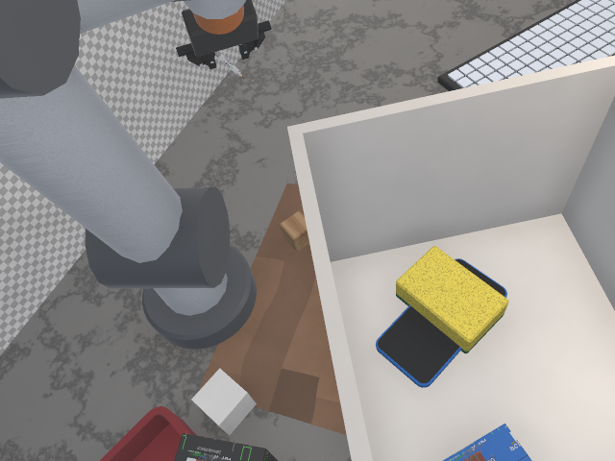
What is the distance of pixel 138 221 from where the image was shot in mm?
407

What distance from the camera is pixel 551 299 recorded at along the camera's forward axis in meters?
0.556

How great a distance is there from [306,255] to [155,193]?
0.258 m

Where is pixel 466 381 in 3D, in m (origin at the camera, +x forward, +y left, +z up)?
(0.521, -0.158, -0.151)

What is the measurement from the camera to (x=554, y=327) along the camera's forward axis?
53.9 cm

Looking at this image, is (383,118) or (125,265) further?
(125,265)

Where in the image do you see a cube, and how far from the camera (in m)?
(224,401), 0.506 m

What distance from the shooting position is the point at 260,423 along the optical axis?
530 millimetres

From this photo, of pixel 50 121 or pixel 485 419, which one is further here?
pixel 485 419

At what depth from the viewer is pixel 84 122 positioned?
1.040ft

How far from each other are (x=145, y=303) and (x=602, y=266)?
492mm

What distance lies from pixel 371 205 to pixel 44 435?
422 millimetres

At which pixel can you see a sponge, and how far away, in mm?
[451,298], 536 mm

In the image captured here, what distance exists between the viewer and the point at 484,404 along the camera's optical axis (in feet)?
1.663

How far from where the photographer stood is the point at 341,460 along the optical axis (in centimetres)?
50.0

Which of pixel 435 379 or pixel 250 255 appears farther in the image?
pixel 250 255

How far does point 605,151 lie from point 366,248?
25.9 centimetres

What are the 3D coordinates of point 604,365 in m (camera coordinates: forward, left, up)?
(0.511, -0.290, -0.132)

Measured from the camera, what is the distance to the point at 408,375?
52.5 cm
